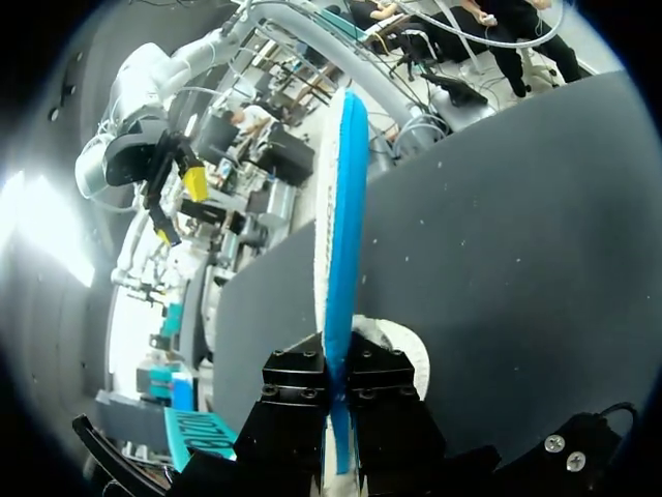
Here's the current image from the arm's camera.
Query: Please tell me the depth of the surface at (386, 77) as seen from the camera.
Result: 25.1 in
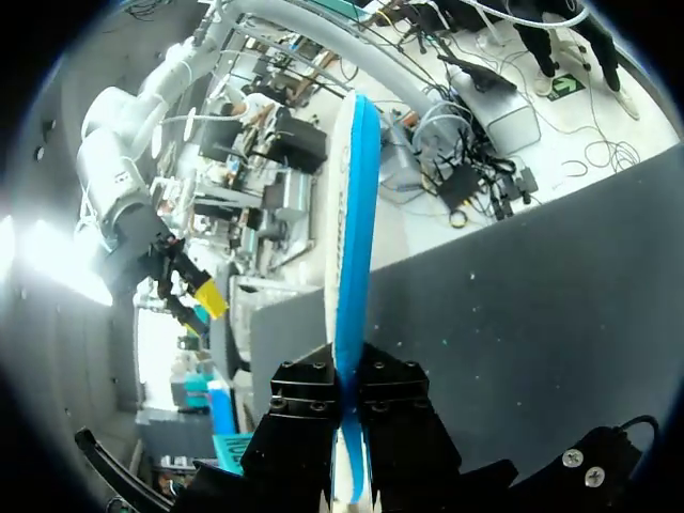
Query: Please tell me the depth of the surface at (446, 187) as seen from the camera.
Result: 34.2 in
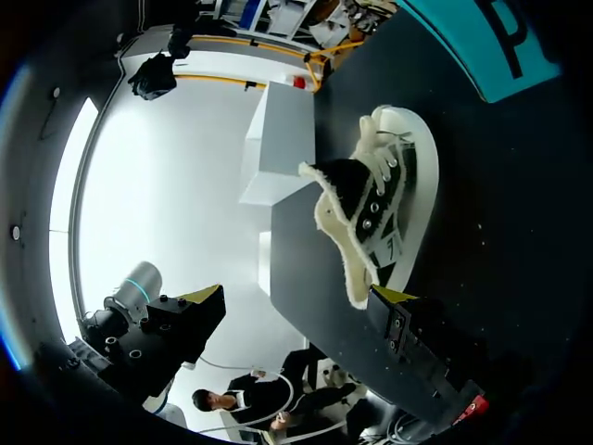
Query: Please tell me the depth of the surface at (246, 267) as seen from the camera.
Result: 61.1 in
